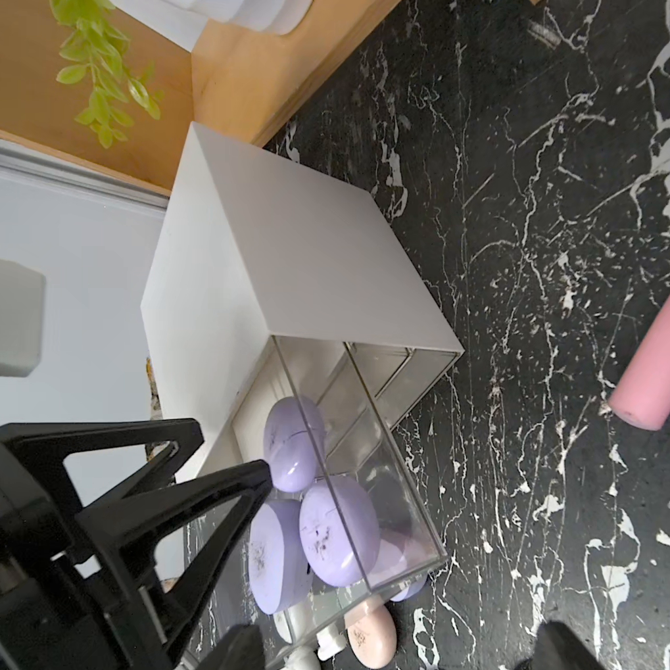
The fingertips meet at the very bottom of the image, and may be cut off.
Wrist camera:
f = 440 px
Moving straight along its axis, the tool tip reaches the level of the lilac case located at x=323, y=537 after nine centimetres.
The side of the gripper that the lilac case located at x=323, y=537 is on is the left.
